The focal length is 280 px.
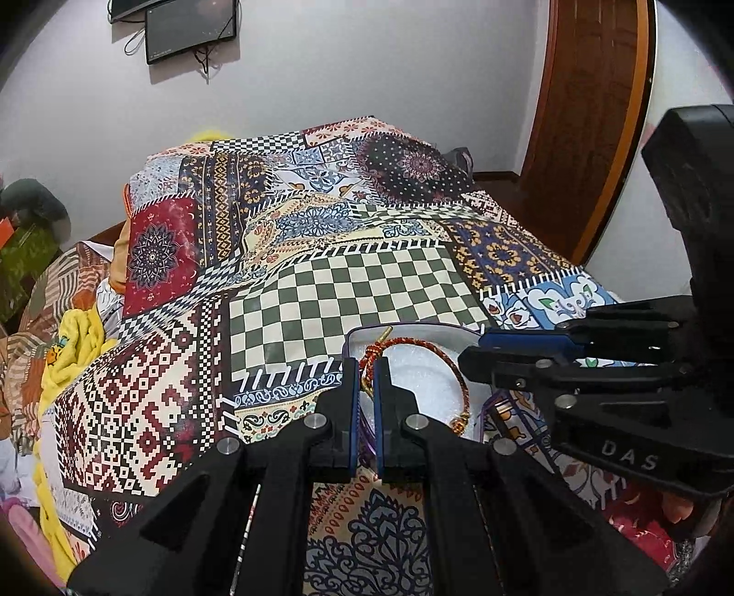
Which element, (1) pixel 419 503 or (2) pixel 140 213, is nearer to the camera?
(1) pixel 419 503

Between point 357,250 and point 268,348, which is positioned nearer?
point 268,348

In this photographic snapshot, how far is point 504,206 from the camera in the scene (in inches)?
67.34

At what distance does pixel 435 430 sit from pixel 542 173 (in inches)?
84.30

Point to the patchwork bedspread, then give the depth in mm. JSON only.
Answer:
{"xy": [357, 284], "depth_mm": 231}

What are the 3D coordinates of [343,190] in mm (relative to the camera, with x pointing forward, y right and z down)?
(511, -46, -201)

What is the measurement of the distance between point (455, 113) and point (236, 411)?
71.13 inches

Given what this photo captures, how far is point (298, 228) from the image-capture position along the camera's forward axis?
352 mm

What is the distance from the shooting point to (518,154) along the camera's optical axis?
1.770 meters

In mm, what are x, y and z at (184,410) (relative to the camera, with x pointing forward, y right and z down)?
(156, -129, 81)

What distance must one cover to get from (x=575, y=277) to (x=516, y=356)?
234mm

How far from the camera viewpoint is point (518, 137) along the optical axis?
1.660 meters

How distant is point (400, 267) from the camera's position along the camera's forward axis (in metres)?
0.246

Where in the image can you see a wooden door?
[591, 113]

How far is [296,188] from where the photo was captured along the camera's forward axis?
0.475m

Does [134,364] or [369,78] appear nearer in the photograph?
[134,364]

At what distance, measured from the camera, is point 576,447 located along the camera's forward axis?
5.9cm

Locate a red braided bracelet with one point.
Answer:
[441,352]

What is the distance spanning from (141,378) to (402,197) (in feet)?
1.682

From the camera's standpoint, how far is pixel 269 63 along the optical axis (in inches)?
33.86
